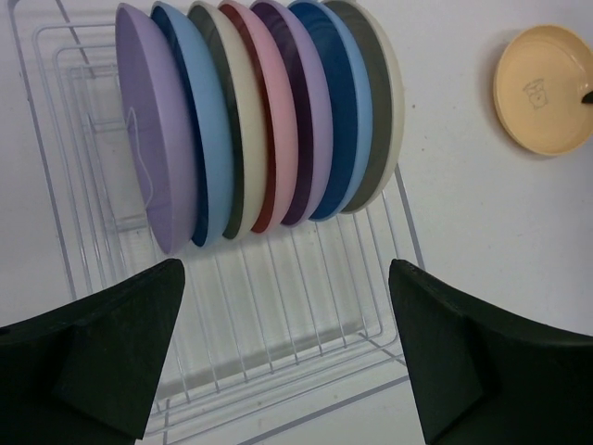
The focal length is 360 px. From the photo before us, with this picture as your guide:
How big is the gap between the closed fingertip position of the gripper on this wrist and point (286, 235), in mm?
284

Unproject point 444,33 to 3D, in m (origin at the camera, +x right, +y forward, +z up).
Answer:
(0.217, 0.535, 0.289)

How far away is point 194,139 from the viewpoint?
9.12 inches

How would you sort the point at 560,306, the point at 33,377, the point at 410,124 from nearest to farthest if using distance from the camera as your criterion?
the point at 33,377 < the point at 410,124 < the point at 560,306

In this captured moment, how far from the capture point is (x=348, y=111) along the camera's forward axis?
0.859ft

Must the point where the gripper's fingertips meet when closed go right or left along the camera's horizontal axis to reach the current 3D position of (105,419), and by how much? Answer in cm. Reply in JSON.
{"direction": "left", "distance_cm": 4.4}

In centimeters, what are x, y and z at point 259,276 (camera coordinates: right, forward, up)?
(-4.5, 42.0, -5.7)

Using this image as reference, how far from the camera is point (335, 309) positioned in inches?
17.38

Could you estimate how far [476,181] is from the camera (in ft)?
1.721

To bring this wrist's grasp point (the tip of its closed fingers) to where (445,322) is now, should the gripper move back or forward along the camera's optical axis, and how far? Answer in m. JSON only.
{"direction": "back", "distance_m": 0.057}

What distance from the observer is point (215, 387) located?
1.297 feet

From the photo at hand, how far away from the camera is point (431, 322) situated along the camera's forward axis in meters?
0.102

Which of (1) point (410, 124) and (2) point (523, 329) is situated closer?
(2) point (523, 329)

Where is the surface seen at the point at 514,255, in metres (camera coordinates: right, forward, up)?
(0.320, 0.532, -0.041)

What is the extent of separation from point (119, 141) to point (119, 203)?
0.068 metres

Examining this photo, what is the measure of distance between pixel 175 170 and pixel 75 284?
0.732ft

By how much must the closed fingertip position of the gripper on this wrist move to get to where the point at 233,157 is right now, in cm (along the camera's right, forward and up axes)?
(-3.8, 9.6, 6.4)

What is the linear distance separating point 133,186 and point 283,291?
20.2 cm

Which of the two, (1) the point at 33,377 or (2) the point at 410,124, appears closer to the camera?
(1) the point at 33,377

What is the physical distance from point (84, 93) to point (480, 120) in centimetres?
52.5

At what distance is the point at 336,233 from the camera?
45.3 cm

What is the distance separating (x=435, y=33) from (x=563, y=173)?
30.4 centimetres

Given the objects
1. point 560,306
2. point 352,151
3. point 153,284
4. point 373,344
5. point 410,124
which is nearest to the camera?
point 153,284

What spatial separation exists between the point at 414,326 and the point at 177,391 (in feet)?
1.135

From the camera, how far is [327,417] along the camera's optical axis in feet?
1.406

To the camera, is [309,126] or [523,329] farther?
[309,126]

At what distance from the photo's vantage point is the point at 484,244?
518 millimetres
